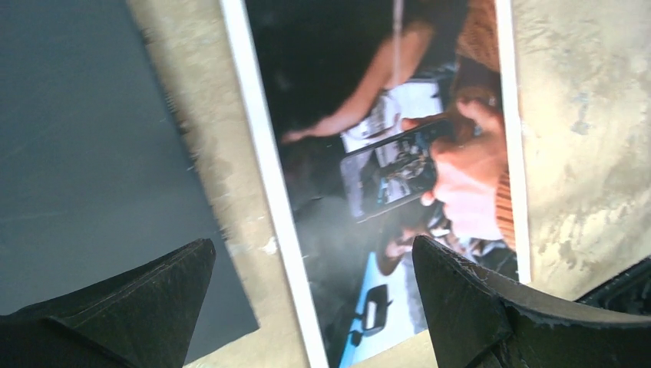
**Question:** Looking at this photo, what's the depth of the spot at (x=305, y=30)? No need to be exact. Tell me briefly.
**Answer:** Close to 11 in.

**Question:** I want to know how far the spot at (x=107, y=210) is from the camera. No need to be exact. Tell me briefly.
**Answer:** Roughly 9 in.

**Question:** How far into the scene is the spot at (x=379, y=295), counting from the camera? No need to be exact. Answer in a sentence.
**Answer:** Its depth is about 14 in.

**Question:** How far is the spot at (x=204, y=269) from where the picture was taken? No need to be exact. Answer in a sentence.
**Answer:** I'd estimate 5 in.

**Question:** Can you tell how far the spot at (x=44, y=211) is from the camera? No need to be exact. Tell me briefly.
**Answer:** Approximately 8 in.

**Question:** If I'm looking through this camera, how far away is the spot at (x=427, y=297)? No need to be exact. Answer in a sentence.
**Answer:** The spot at (x=427, y=297) sits about 5 in away.

